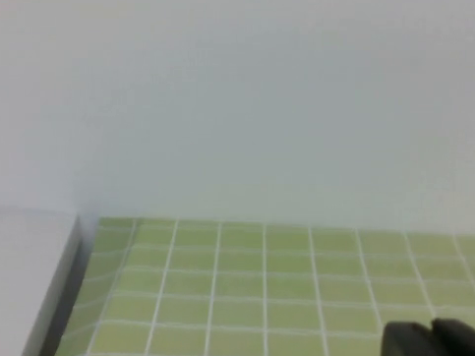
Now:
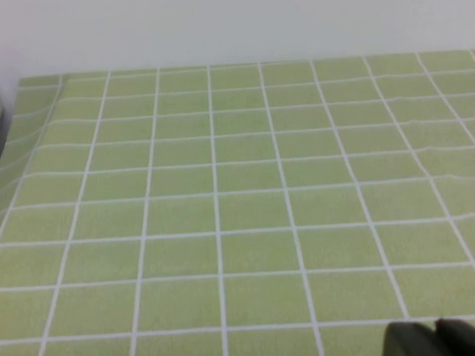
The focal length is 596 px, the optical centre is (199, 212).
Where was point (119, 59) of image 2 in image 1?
[187, 211]
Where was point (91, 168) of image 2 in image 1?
[156, 318]
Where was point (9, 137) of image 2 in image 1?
[86, 274]
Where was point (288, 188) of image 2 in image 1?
out of view
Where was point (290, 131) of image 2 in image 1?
[334, 301]
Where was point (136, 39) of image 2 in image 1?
[204, 197]
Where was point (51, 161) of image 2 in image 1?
[122, 306]
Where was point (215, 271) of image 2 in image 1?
out of view
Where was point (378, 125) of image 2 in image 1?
[414, 305]
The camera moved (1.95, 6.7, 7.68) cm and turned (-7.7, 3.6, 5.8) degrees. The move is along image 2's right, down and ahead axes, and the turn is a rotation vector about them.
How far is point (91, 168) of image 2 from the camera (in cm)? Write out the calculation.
Match in image 1: (156, 318)
Lens distortion: small
Without the rotation = (156, 318) rotated by (7.7, -3.6, -5.8) degrees = (126, 243)
Parallax in y = 243 − 168 = 75 px
Pixels from centre = 243 − 212 = 31 px
Depth = (focal length × move down − pixels from centre × move ahead) / parallax = (596 × 6.7 − 31 × 7.68) / 75 = (3993.2 − 238.08) / 75 = 3755.12 / 75 = 50.1 cm
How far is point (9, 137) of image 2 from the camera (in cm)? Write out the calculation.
Match in image 1: (86, 274)
Lens distortion: small
Without the rotation = (86, 274) rotated by (7.7, -3.6, -5.8) degrees = (50, 207)
Parallax in y = 207 − 137 = 70 px
Pixels from centre = 207 − 212 = -5 px
Depth = (focal length × move down − pixels from centre × move ahead) / parallax = (596 × 6.7 − (-5) × 7.68) / 70 = (3993.2 − (-38.4)) / 70 = 4031.6 / 70 = 57.6 cm
